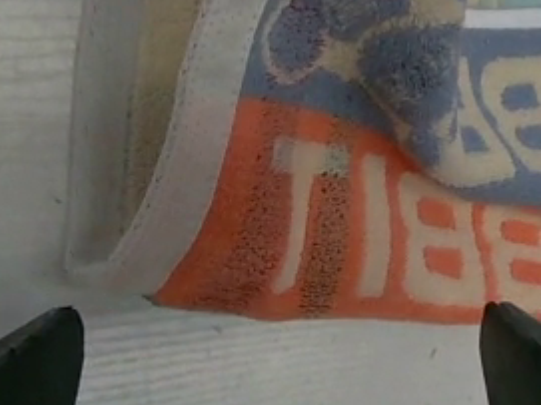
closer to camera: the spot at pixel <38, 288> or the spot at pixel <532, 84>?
The spot at pixel <38, 288>.
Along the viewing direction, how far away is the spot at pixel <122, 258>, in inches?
~8 inches.
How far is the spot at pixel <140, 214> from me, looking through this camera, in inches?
~7 inches.
